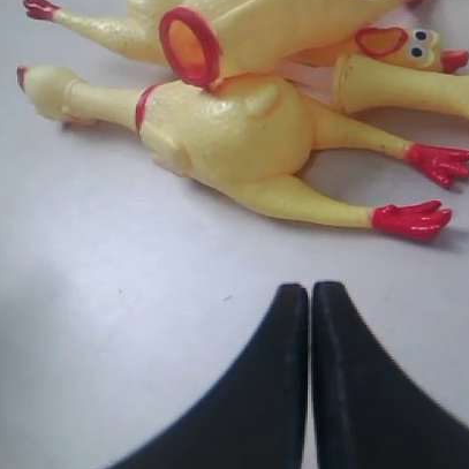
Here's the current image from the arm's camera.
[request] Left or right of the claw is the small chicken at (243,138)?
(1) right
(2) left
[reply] (2)
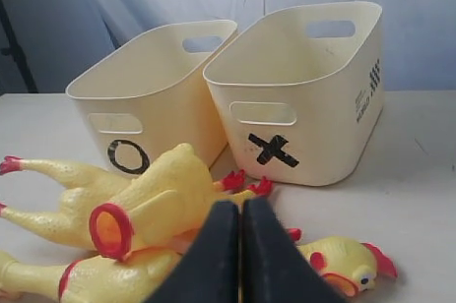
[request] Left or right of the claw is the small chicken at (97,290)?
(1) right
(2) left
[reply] (2)
